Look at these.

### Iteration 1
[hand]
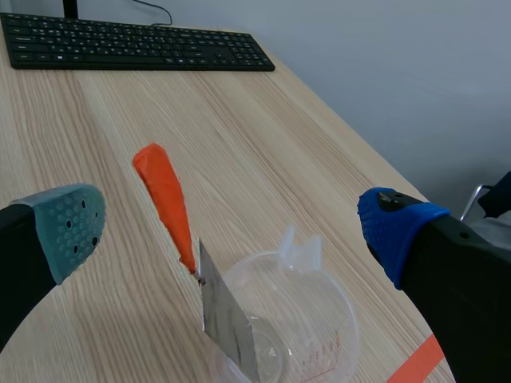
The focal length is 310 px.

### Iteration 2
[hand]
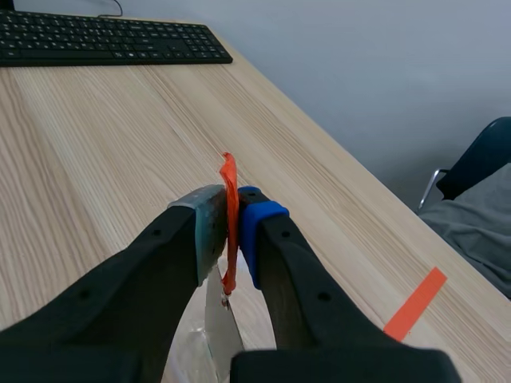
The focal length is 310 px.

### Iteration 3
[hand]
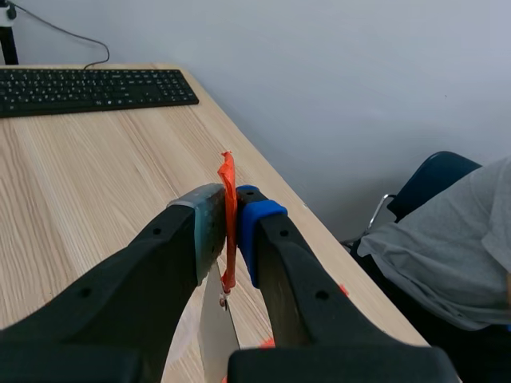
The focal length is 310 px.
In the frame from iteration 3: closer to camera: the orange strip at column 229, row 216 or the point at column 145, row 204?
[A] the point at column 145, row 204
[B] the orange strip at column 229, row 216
B
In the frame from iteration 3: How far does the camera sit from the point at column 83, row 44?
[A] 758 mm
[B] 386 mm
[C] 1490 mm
A

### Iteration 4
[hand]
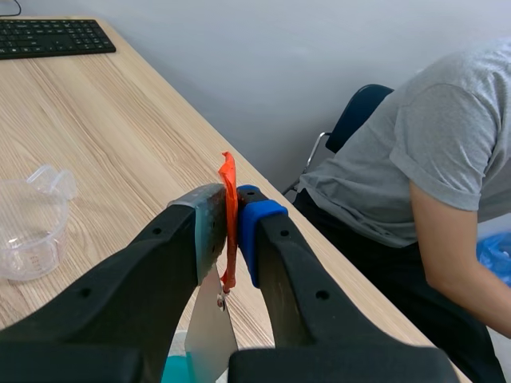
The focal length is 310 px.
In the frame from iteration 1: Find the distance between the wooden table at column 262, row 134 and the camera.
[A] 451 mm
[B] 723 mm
A
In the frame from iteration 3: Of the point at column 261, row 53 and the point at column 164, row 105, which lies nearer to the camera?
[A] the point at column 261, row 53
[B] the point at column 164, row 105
B
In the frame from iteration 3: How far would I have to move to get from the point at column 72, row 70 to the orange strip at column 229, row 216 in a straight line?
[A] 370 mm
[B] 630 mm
B
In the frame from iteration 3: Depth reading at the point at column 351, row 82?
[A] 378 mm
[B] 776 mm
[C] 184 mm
B
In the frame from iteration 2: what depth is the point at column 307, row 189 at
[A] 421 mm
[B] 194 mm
A
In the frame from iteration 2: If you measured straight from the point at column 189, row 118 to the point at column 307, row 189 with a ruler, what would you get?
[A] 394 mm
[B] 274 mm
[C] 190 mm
C
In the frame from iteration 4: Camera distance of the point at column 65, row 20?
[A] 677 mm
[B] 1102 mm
A
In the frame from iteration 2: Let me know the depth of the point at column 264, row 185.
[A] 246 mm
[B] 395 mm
B
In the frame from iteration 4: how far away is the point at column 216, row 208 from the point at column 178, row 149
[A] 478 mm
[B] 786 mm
A
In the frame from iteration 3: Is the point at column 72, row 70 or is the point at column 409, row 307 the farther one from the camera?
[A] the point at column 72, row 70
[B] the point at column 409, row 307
B
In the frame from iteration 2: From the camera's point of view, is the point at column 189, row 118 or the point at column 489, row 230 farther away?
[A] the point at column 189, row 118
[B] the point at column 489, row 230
B
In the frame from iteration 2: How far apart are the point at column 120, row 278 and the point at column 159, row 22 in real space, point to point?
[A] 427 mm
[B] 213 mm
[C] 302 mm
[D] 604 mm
D
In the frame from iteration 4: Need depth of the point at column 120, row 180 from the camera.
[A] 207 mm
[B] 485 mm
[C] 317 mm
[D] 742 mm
B
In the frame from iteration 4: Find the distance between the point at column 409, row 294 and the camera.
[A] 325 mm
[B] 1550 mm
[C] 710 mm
C
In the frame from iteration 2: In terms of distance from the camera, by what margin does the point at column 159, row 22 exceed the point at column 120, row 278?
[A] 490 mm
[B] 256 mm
A
